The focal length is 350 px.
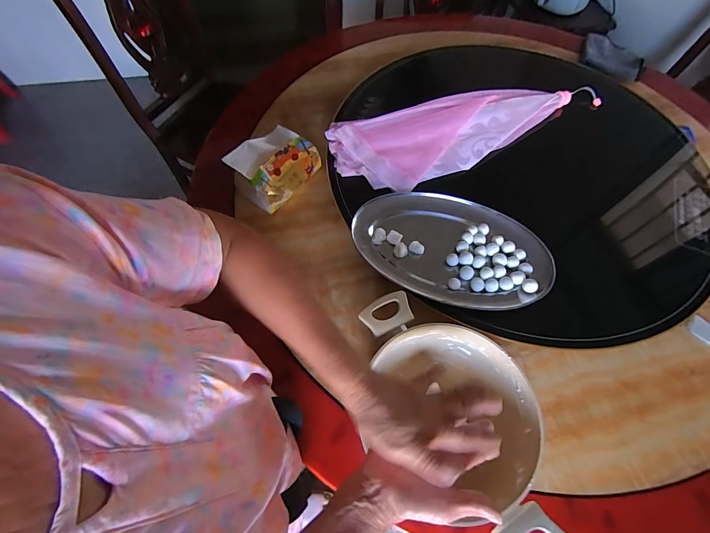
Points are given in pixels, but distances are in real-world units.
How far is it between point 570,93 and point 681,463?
70.8cm

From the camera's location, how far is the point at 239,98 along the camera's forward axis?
2.863 ft

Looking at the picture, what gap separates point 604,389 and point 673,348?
154 mm

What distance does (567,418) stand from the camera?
51.1cm

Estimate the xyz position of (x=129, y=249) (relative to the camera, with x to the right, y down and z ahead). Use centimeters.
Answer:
(-15.4, -1.2, 23.6)

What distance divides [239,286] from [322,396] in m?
0.261

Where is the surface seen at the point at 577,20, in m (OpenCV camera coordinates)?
(1.081, -1.194, 1.680)

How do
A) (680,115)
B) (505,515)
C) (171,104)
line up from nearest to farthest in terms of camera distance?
(505,515), (680,115), (171,104)

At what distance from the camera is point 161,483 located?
0.703 ft

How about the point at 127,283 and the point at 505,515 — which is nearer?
the point at 127,283

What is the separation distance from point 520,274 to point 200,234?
477 mm

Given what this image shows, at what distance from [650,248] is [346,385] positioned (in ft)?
6.860

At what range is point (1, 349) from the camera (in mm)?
159

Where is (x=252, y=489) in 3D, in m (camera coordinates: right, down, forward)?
(-0.083, 0.181, 0.280)

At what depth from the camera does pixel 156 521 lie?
20.2 cm

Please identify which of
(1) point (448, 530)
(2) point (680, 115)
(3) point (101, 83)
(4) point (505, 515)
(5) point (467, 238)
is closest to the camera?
(4) point (505, 515)

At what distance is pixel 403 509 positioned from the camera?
300 mm

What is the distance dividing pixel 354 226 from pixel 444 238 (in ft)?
0.535

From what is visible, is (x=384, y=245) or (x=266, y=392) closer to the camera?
(x=266, y=392)

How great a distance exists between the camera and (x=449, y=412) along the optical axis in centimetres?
34.4

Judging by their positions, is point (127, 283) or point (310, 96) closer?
point (127, 283)

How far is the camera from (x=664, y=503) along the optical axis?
0.464 meters

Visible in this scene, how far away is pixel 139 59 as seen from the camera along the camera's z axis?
113.3 cm
